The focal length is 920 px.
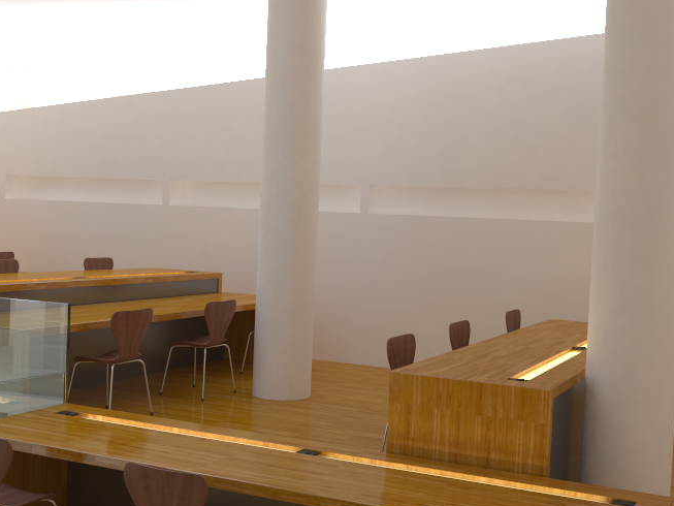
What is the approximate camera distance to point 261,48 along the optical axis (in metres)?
8.91

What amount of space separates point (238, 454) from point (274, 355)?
246 centimetres

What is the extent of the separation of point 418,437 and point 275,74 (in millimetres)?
3252

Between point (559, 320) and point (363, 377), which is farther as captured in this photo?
point (363, 377)

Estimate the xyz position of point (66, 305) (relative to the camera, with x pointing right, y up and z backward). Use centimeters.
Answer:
(-148, -29, -507)

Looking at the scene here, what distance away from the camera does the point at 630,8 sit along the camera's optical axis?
13.7 ft

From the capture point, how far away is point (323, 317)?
335 inches

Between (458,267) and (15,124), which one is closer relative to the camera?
(458,267)

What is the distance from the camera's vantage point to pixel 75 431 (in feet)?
14.5

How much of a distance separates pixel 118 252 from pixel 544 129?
4569mm

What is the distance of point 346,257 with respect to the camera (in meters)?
8.40

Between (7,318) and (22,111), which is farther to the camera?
(22,111)

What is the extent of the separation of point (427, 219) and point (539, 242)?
102cm

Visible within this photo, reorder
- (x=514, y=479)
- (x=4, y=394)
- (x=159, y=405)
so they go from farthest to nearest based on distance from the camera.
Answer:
(x=159, y=405), (x=4, y=394), (x=514, y=479)

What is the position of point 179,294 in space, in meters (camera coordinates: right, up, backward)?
(-1.33, -0.35, -7.81)

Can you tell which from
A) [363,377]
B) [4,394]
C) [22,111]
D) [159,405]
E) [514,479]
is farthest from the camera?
[22,111]

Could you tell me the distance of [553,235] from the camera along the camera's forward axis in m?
7.54

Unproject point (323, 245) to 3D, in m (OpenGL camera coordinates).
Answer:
(-0.12, 0.07, -8.50)

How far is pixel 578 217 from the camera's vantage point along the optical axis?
25.1 feet

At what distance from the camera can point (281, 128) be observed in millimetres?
6499

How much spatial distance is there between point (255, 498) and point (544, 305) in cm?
382

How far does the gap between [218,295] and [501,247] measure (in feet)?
8.12

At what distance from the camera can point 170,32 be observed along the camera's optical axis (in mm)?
9382
